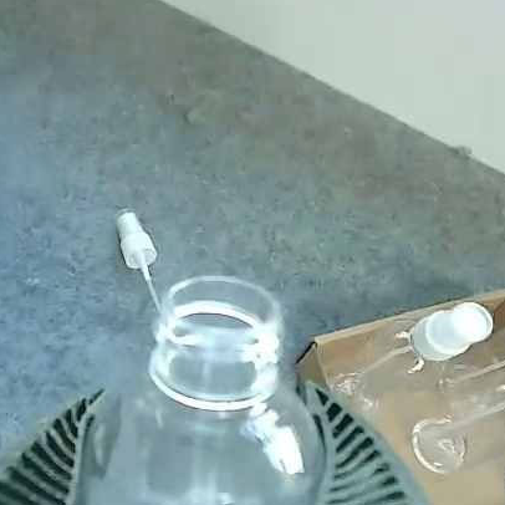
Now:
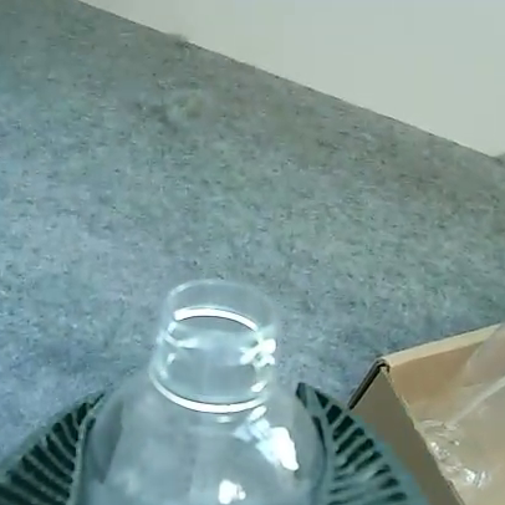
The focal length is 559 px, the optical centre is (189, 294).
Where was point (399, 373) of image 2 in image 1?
[324, 348]
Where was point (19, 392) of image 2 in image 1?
[86, 345]
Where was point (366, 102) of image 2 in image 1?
[354, 92]
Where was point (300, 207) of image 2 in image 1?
[284, 199]
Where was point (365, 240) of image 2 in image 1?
[329, 229]
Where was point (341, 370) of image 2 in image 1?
[296, 334]
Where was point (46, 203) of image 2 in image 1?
[96, 197]
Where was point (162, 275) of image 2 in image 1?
[180, 260]
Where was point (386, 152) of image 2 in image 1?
[361, 144]
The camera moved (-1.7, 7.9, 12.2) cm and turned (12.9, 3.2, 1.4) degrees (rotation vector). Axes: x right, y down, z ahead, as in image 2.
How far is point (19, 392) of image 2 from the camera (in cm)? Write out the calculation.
Match in image 1: (86, 345)
Lens distortion: small
Without the rotation = (86, 345) rotated by (-12.9, -3.2, -1.4) degrees = (50, 481)
Shift in y = 481 - 392 = 89 px
Pixels from centre = 481 - 294 = 187 px
Depth = (focal length * move down - pixels from centre * move ahead) / shift = (559 * 7.9 - 187 * 12.2) / 89 = (4416.1 - 2281.4) / 89 = 2134.7 / 89 = 24.0 cm
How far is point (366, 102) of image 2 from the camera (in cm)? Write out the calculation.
Match in image 1: (354, 92)
Lens distortion: small
Without the rotation = (354, 92) rotated by (-12.9, -3.2, -1.4) degrees = (310, 224)
Shift in y = 224 - 102 = 122 px
Pixels from centre = 224 - 294 = -70 px
Depth = (focal length * move down - pixels from centre * move ahead) / shift = (559 * 7.9 - (-70) * 12.2) / 122 = (4416.1 - (-854)) / 122 = 5270.1 / 122 = 43.2 cm
